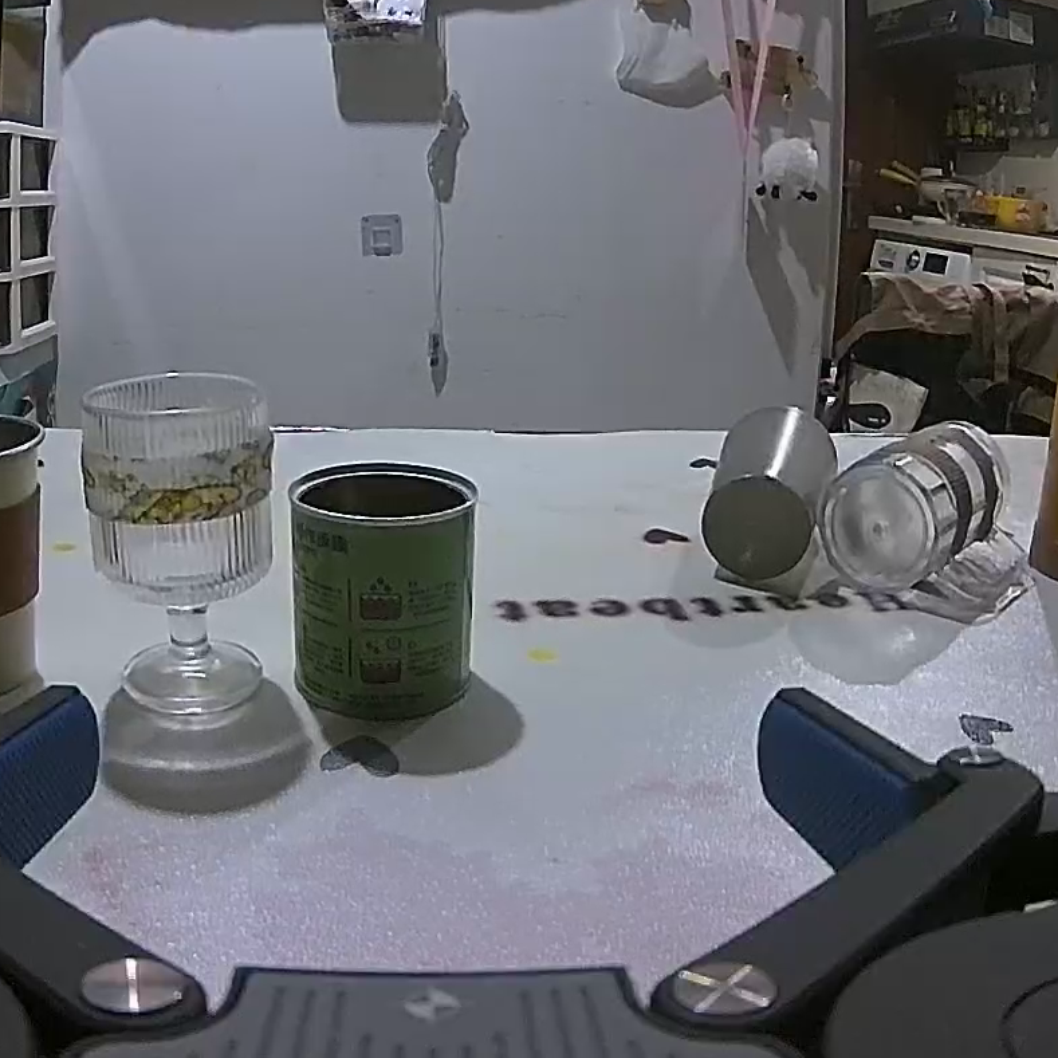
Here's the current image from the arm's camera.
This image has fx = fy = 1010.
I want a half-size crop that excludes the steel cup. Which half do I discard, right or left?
right
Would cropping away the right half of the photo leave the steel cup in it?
no
